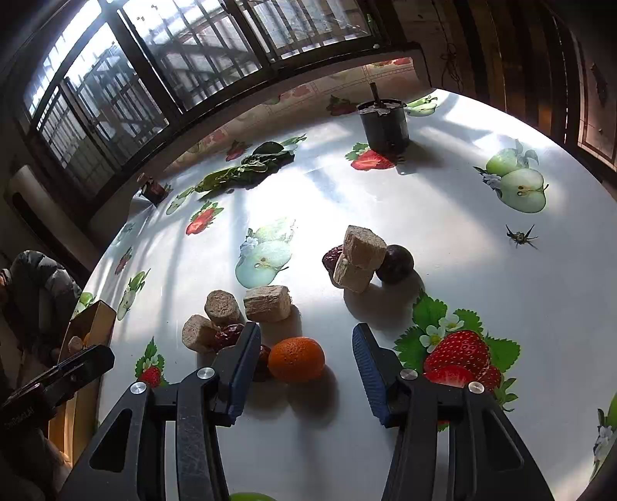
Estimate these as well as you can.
### Find which of the surface at (229, 388) and the surface at (273, 170) lies farther from the camera.
the surface at (273, 170)

### how far away is the surface at (223, 100) from the camera in this shot
[millimeters] A rough figure will do.
1010 mm

### I need to know which is nearer the camera, the surface at (401, 192) or the surface at (244, 453).
the surface at (244, 453)

### Estimate how far from the lens the surface at (179, 395) is. [millimeters] A rough figure will do.
60 mm

### How much is the distance from the surface at (229, 388) to the surface at (273, 170), in millimeters? A rough figure will do.
335 mm

### What depth does the camera see the surface at (445, 171) at, in millimeters? A rough figure will do.
201 mm

